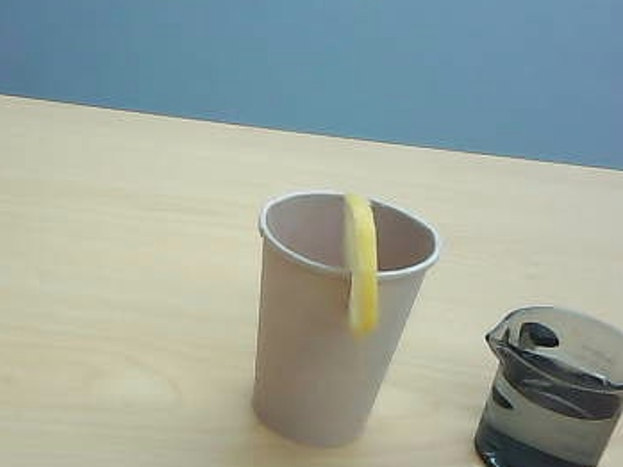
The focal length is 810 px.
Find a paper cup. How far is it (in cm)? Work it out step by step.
Pixel: (327, 321)
Edges: (259, 316), (405, 322)
Size in the image = sqrt((405 - 259)^2 + (322 - 316)^2) = 146 px
True size ≈ 5.8 cm
Distance from the camera = focal length * true size / size in the image = 810 * 5.8 / 146 = 32.2 cm
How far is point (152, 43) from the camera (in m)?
0.682
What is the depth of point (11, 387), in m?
0.358
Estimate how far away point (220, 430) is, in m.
0.350
